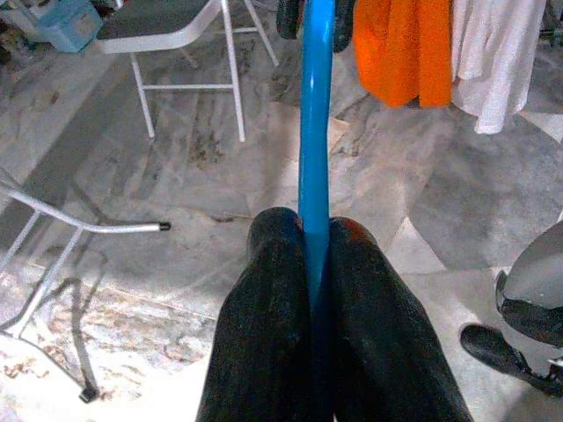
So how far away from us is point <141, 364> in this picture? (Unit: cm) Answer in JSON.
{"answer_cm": 89.7}
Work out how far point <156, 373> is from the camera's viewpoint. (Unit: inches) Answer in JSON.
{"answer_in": 34.4}
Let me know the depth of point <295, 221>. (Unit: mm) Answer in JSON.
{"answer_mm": 88}
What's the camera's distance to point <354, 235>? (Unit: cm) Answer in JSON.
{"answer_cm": 8.0}
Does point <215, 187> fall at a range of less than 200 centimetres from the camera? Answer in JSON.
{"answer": true}
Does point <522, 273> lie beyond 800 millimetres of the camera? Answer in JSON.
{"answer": false}
